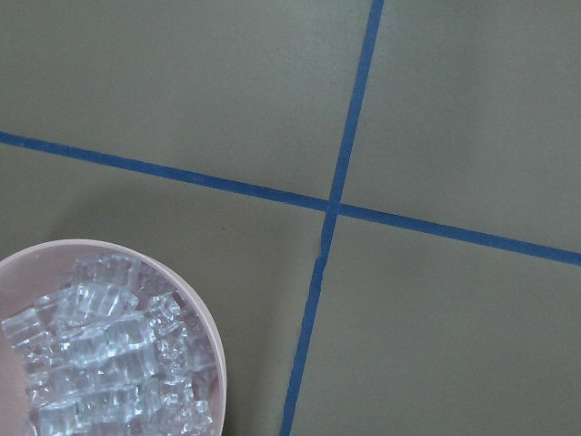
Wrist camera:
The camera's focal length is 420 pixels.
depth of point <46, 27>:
39.0 cm.
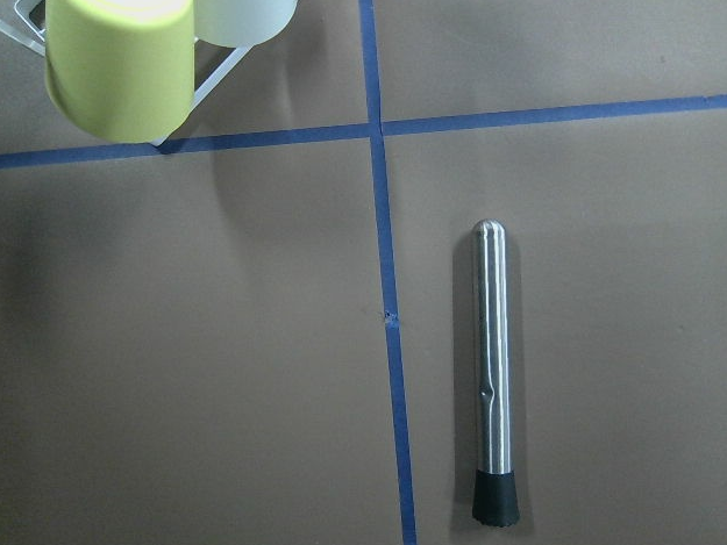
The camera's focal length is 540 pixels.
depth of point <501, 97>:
38.0 cm.
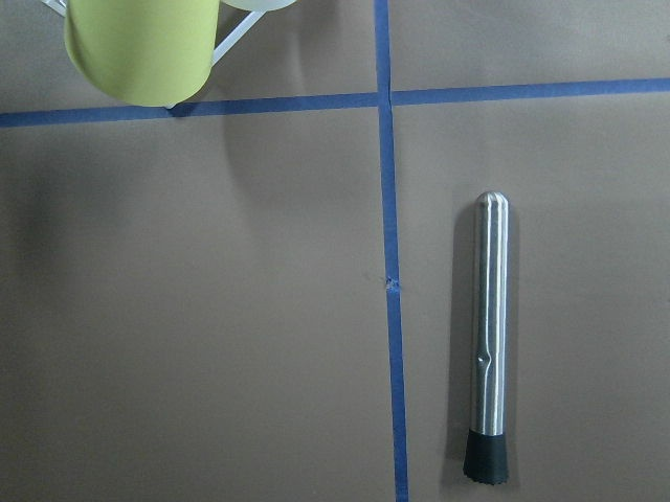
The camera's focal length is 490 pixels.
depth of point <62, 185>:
34.9 cm.
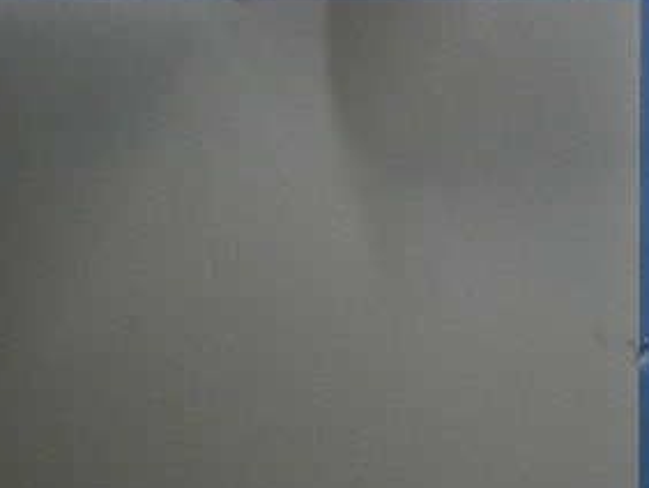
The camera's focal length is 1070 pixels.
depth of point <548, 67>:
37.3 cm.
